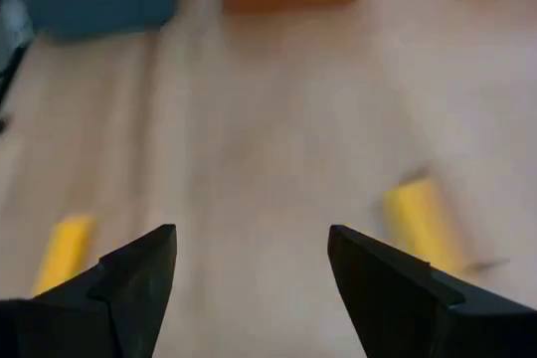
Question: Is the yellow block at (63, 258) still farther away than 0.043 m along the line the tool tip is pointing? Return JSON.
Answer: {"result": true}

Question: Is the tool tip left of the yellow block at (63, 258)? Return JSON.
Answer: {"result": false}

